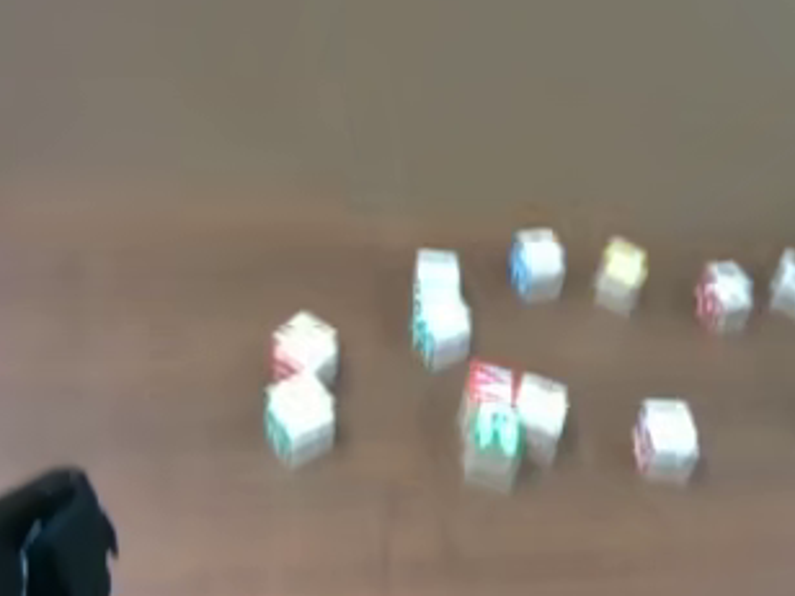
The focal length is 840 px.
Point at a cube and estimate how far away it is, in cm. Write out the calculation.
Position in the image: (662, 434)
Endpoints: (665, 401), (665, 481)
Apparent size = 481 - 401 = 80 px
Physical size: about 5.1 cm
Depth = focal length * physical size / apparent size = 840 * 5.1 / 80 = 53.5 cm
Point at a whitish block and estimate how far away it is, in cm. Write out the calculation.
Position in the image: (295, 396)
Endpoints: (300, 375), (300, 463)
Apparent size = 463 - 375 = 88 px
Physical size: about 5.1 cm
Depth = focal length * physical size / apparent size = 840 * 5.1 / 88 = 48.7 cm
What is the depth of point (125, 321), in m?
0.544
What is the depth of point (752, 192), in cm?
77.1
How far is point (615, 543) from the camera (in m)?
0.489
